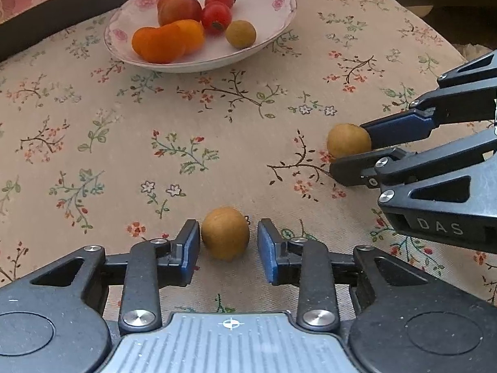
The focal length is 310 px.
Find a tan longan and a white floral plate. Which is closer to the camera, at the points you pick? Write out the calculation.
Tan longan: at (223, 230), depth ≈ 14.5 cm
White floral plate: at (264, 2), depth ≈ 28.5 cm
Comparison: 14.5 < 28.5
Answer: tan longan
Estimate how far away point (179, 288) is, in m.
0.154
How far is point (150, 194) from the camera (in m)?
0.190
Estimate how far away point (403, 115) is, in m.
0.153
